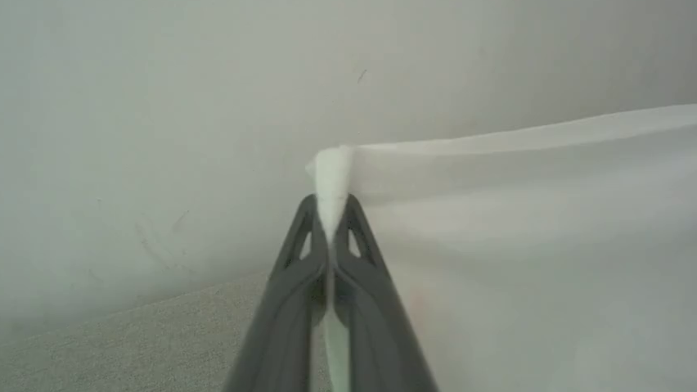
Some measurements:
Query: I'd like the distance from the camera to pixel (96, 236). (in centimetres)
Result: 39.4 centimetres
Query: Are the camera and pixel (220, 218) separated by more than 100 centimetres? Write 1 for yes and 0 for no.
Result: 0
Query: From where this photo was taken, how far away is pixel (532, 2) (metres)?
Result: 0.395 metres
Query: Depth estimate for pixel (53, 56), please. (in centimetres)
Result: 29.0 centimetres
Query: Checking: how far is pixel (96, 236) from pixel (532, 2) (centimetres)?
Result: 49.5 centimetres
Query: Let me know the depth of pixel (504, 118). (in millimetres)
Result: 473 millimetres
